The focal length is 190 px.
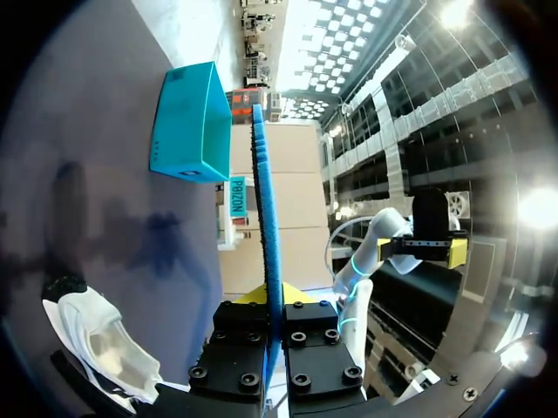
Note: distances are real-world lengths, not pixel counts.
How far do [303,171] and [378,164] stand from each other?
3.958 meters

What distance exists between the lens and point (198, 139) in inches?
13.80

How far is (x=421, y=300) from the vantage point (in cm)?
320.5

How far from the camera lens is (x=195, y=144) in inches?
13.82

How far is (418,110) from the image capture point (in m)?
2.945

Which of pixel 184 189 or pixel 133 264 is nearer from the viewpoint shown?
pixel 133 264

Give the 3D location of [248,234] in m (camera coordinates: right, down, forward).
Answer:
(-0.344, 0.257, 2.205)

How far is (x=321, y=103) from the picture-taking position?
22.168ft

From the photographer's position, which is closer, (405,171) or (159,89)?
(159,89)

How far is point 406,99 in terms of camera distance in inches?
132.97

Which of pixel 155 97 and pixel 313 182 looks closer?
pixel 155 97

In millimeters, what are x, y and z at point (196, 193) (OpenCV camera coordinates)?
(-329, -80, 698)

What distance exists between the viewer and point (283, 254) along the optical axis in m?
2.292

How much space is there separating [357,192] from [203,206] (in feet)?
20.497

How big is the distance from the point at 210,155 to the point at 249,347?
755 mm

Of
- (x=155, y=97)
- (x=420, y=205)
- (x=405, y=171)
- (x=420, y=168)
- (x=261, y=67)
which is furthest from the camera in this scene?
(x=261, y=67)

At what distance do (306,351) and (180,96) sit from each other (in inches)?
20.11

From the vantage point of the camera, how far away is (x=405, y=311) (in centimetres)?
359.7

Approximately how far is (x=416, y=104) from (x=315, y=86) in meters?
4.333

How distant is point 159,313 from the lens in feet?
1.114

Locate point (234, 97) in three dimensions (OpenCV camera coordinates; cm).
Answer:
(-99.2, -272.4, 361.4)

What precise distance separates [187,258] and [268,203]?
0.602m

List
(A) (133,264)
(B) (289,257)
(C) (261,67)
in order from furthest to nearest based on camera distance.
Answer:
(C) (261,67), (B) (289,257), (A) (133,264)
